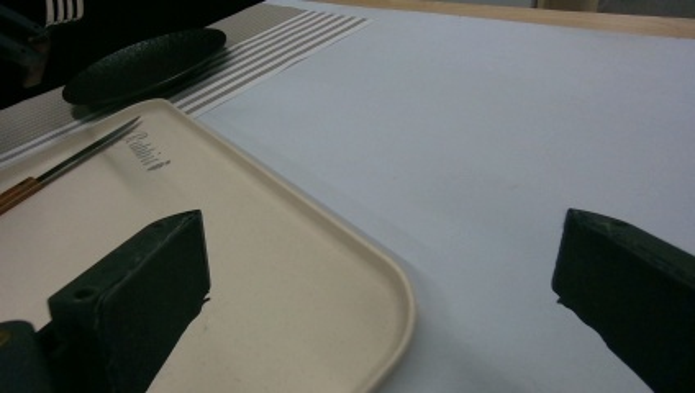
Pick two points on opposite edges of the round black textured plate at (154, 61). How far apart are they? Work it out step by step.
Physical size: about 20.0 cm
Opposite edges: (65, 97), (224, 37)
Size in pixels = sqrt((224 - 65)^2 + (97 - 37)^2) = 170 px
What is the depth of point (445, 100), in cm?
28.9
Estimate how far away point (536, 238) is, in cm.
18.0
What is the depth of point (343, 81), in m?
0.350
